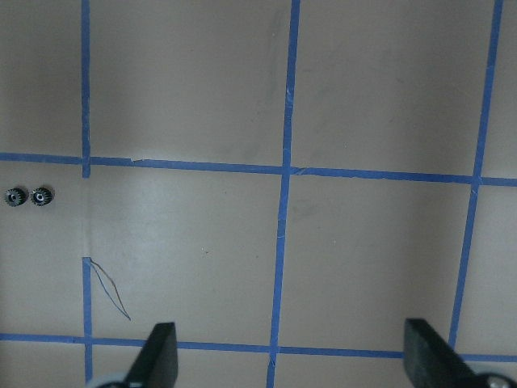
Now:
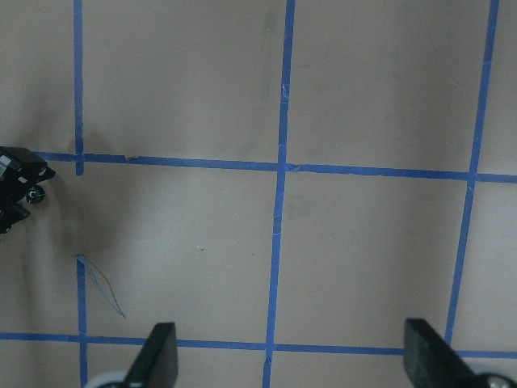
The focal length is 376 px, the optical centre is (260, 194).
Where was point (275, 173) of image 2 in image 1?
[279, 176]
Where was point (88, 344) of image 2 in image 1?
[93, 346]
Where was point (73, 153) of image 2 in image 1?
[80, 156]
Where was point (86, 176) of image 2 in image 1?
[92, 179]
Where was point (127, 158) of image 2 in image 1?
[133, 162]
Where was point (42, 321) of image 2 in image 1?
[48, 322]
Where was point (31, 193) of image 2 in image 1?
[38, 196]
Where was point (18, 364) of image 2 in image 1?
[23, 365]
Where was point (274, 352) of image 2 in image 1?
[278, 355]
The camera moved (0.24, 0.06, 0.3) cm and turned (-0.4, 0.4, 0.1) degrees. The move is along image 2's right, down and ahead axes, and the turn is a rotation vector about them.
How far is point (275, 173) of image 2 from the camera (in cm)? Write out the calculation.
Match in image 1: (279, 176)
Lens distortion: small
Corrected for the turn = (279, 176) rotated by (0.4, -0.4, -0.1) degrees = (276, 173)
Disparity in x = 276 - 275 = 1 px, too small to triangulate
Depth by eye: about 46.2 cm
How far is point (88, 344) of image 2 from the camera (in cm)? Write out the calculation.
Match in image 1: (93, 346)
Lens distortion: small
Corrected for the turn = (93, 346) rotated by (0.4, -0.4, -0.1) degrees = (91, 344)
Disparity in x = 91 - 88 = 3 px, too small to triangulate
Depth by eye: about 49.7 cm
